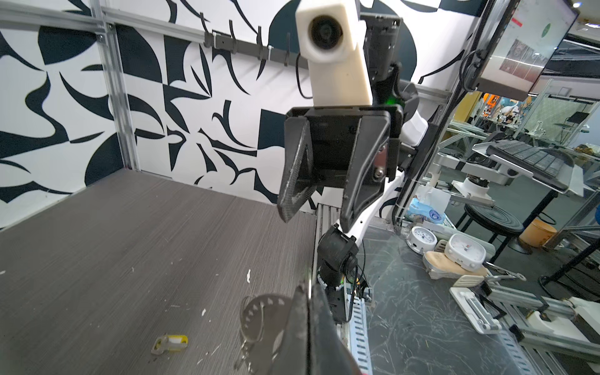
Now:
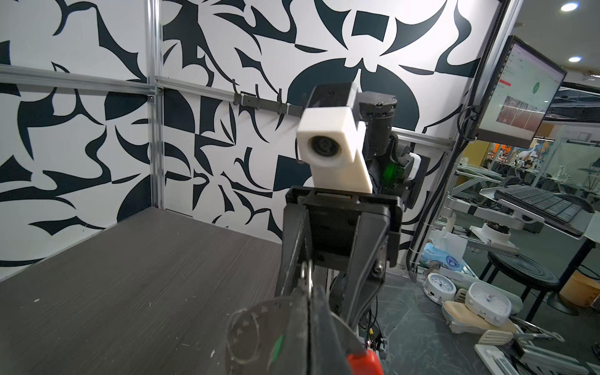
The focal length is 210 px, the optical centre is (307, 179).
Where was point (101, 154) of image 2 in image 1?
[48, 108]
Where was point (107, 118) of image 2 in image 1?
[46, 62]
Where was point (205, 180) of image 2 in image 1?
[181, 138]
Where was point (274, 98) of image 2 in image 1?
[252, 40]
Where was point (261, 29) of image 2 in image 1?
out of view
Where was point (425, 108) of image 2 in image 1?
[424, 55]
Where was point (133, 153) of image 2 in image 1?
[90, 107]
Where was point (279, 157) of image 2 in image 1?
[262, 111]
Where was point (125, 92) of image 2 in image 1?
[65, 27]
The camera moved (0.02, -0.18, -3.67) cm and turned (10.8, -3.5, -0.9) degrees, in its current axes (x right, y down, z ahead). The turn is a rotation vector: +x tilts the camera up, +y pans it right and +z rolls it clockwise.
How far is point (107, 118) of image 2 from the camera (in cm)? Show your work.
Match in image 1: (46, 62)
Lens distortion: small, but non-square pixels can throw off triangulation
Depth by eye ≈ 63.2 cm
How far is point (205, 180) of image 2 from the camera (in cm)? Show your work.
Match in image 1: (181, 138)
Lens distortion: small
Corrected for the turn = (181, 138) rotated by (-10.8, 3.5, 0.9) degrees = (200, 177)
Parallax in x = 200 − 205 = -5 px, too small to triangulate
Depth by eye ≈ 82.9 cm
